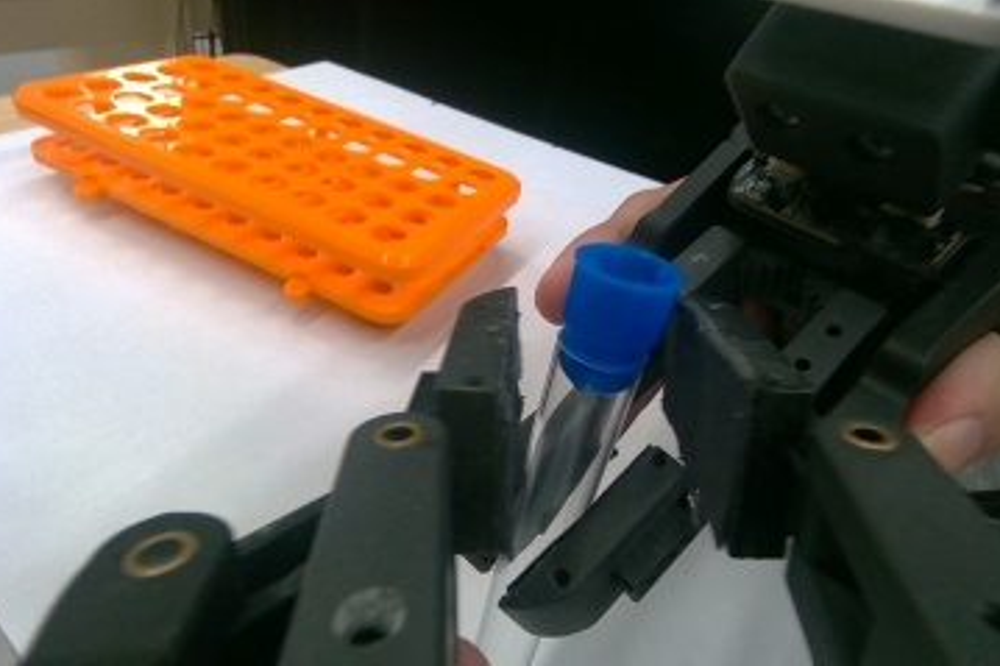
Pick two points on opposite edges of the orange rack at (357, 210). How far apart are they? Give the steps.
Real span: about 24.7 cm
Edge pixels: (20, 88), (472, 262)
Apparent span = sqrt((472 - 20)^2 + (262 - 88)^2) = 484 px
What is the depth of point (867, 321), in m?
0.118
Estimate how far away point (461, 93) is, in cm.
119.7
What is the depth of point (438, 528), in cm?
5.9
